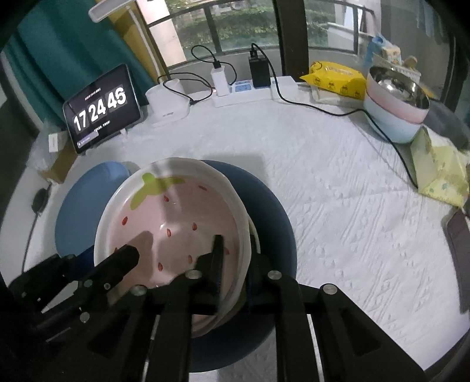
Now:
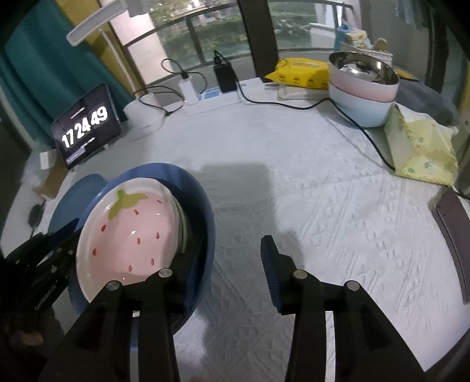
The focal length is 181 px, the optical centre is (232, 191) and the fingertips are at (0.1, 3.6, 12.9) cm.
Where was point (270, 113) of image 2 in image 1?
[304, 115]
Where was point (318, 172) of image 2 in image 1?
[355, 183]
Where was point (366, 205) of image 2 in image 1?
[393, 218]
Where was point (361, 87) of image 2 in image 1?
[397, 105]
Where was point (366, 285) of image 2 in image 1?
[389, 289]
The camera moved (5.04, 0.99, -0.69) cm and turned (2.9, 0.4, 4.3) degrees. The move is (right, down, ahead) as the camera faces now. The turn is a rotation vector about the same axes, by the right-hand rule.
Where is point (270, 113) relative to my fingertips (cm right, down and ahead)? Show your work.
In image 1: (304, 115)
Lens distortion: too large to triangulate
Depth ≈ 30.5 cm
Right of the camera ≈ 7.0 cm
Down from the camera ≈ -14.3 cm
From the fingertips = (right, down, depth) - fingertips = (7.0, -14.3, 30.5) - (0.1, 3.6, 12.9) = (6.9, -17.9, 17.6) cm
Is that point where the fingertips would close? no
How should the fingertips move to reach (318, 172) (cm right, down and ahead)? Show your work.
In image 1: (355, 183)
Lens distortion: too large to triangulate
Depth ≈ 20.4 cm
Right of the camera ≈ 10.6 cm
Down from the camera ≈ -2.3 cm
From the fingertips = (right, down, depth) - fingertips = (10.6, -2.3, 20.4) - (0.1, 3.6, 12.9) = (10.5, -5.9, 7.5) cm
Is that point where the fingertips would close? no
